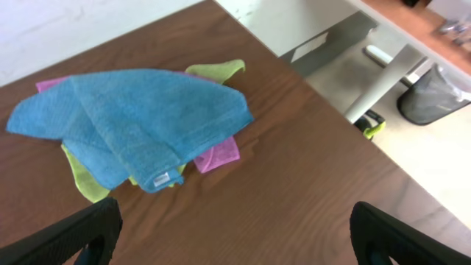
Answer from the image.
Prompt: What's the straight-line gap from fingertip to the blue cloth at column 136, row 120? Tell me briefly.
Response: Looks like 26.5 cm.

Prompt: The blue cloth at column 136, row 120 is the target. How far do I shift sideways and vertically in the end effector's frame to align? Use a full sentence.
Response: It's 13.2 cm to the left and 4.8 cm down in the gripper's frame.

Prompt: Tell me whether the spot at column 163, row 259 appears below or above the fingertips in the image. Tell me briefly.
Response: The spot at column 163, row 259 appears below the fingertips in the image.

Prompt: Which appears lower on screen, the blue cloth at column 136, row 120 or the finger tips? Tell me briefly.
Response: In the image, the finger tips appear lower than the blue cloth at column 136, row 120.

